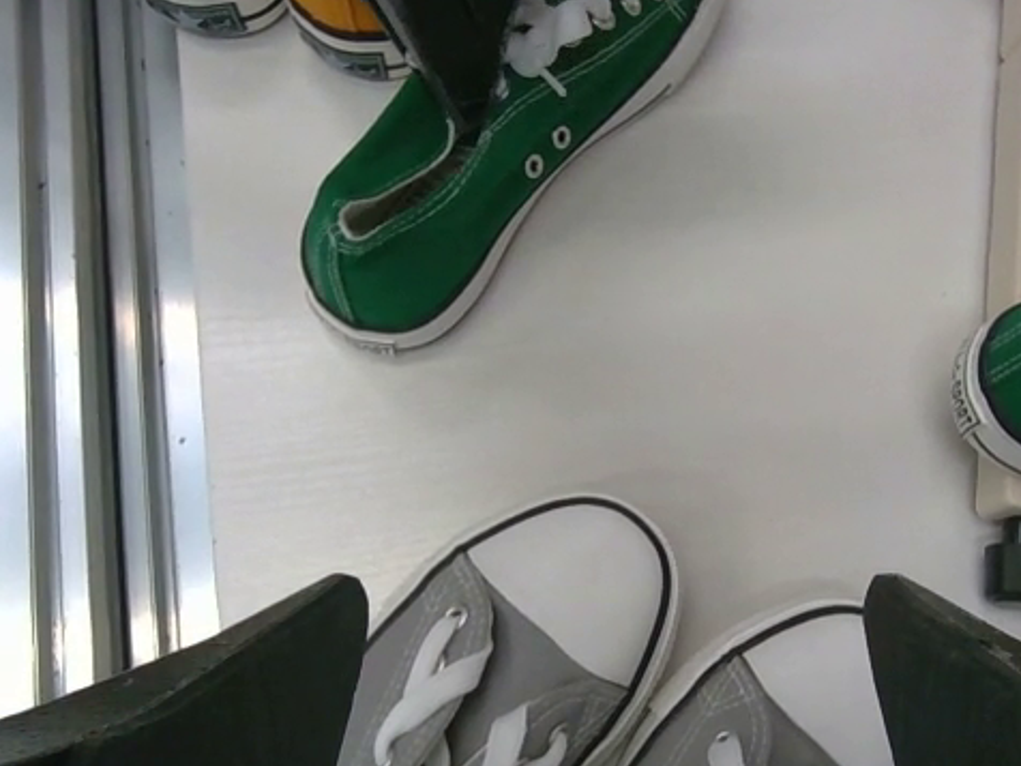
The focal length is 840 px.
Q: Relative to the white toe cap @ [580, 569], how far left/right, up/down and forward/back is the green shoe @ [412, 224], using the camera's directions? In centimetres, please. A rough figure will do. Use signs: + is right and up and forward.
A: (-6, +12, +1)
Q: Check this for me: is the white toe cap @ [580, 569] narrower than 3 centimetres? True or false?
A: False.
